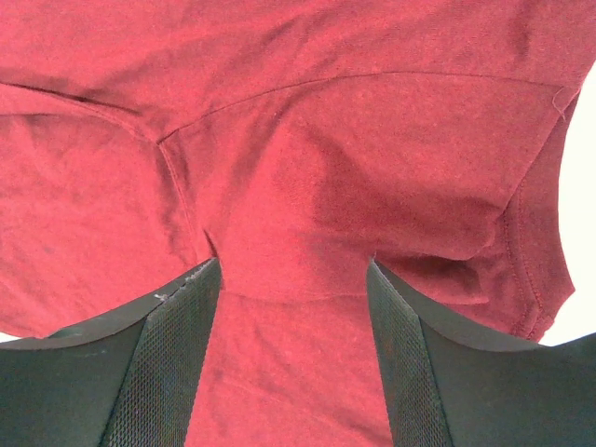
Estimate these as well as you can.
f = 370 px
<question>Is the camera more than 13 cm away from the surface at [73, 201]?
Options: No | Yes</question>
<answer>Yes</answer>
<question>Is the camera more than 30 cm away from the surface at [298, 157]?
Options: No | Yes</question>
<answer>No</answer>
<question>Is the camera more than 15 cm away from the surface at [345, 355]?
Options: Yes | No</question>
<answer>Yes</answer>
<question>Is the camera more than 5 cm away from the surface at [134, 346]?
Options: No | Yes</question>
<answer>Yes</answer>
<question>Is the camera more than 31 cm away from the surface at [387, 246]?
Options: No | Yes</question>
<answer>No</answer>
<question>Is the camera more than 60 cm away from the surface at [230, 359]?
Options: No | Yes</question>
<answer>No</answer>
